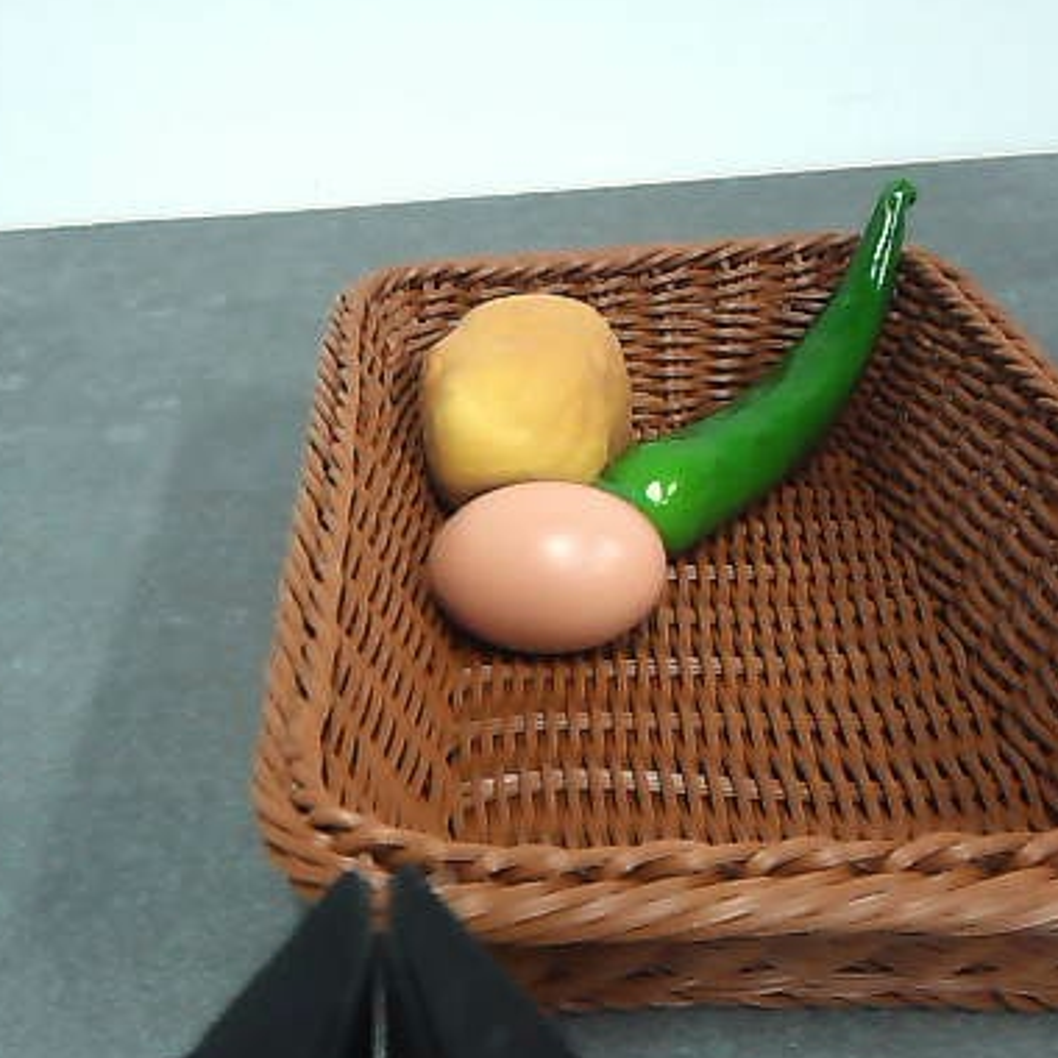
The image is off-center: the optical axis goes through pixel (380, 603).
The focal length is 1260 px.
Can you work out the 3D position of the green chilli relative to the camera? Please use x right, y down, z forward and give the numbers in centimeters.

[11.7, -5.7, 37.2]

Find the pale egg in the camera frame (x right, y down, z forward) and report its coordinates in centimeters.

[4.2, -0.9, 30.5]

